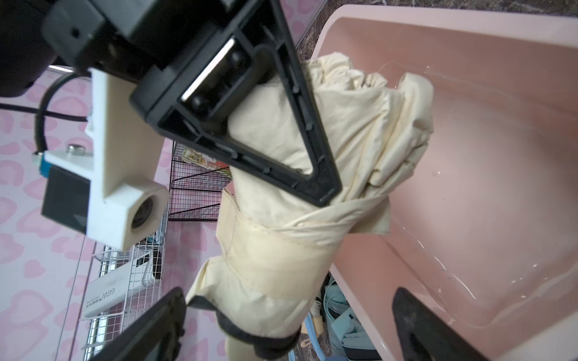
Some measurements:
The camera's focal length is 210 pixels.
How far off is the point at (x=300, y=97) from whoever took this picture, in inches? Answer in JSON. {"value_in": 3.2}
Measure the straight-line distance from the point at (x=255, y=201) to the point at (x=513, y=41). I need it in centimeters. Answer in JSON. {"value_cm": 17.4}
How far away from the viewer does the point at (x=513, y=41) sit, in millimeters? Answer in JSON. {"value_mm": 126}
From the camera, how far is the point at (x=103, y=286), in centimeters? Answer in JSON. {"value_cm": 41.7}
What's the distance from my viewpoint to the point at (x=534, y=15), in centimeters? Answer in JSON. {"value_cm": 11.7}
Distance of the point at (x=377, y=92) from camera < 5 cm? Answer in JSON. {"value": false}
